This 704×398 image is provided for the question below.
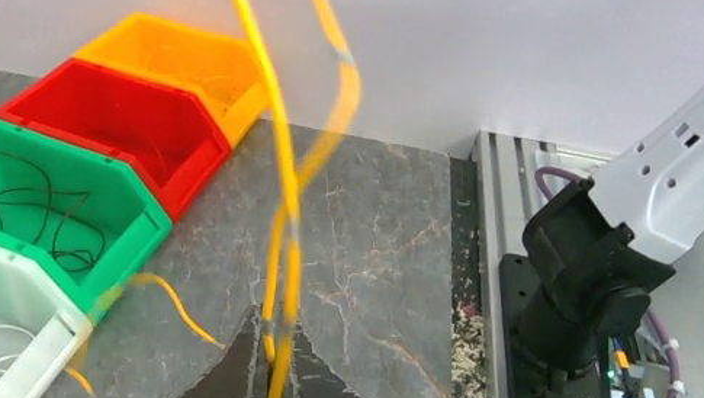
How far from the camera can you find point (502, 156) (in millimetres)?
735

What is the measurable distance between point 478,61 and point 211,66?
0.294 meters

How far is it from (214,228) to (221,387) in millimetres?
491

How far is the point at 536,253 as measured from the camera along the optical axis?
1.525 ft

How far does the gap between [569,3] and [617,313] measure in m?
0.361

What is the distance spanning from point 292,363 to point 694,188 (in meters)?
0.363

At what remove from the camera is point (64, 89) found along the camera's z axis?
0.590 metres

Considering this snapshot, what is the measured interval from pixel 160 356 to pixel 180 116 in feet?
0.808

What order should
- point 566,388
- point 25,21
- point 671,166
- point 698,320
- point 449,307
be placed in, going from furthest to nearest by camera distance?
point 25,21
point 698,320
point 449,307
point 566,388
point 671,166

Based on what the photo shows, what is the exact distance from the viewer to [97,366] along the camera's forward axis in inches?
17.33

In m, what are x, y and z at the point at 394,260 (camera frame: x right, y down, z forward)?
(0.037, 0.057, 0.581)

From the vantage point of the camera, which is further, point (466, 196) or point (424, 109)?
point (424, 109)

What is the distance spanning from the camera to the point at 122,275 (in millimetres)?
466

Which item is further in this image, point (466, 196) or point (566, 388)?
point (466, 196)

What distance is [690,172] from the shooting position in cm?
39.4

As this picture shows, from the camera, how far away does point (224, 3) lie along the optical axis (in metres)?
0.688

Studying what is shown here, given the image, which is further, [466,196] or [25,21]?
[25,21]

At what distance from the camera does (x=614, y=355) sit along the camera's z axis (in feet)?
1.761

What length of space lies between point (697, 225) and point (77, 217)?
1.564 ft

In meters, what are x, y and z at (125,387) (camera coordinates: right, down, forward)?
(-0.165, 0.137, 0.432)

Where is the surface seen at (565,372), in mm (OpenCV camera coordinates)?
(165, 136, 500)

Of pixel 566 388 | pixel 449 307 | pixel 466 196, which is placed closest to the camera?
pixel 566 388

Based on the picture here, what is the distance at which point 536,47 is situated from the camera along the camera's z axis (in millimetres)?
696
